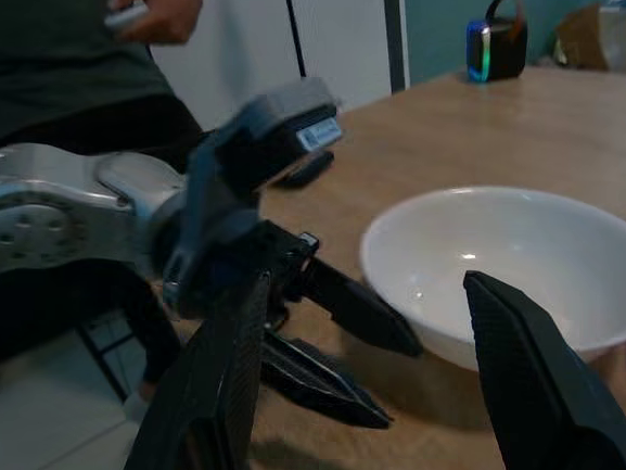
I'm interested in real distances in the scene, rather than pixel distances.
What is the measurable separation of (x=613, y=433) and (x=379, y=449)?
0.504 feet

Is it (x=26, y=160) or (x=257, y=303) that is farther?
(x=26, y=160)

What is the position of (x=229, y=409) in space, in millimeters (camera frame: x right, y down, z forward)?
(-14, 28, 71)

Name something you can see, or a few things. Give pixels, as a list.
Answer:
- bowl (513,261)
- person (79,48)

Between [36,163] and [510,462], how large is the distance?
0.764 ft

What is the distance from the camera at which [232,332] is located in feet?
0.263

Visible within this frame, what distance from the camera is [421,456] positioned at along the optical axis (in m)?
0.191

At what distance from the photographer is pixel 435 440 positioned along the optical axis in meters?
0.196

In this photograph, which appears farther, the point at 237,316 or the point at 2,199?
the point at 2,199

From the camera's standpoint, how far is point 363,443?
20.1 centimetres

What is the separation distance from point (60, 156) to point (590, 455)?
0.247m

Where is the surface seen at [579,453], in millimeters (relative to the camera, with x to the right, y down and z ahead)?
(40, 33, 64)

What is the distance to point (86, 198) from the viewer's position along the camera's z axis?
0.690 feet

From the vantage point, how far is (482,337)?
0.094 meters

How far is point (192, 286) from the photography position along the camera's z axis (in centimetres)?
19.3

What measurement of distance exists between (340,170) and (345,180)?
28 mm

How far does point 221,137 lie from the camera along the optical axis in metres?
0.160

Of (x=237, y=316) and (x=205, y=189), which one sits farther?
(x=205, y=189)
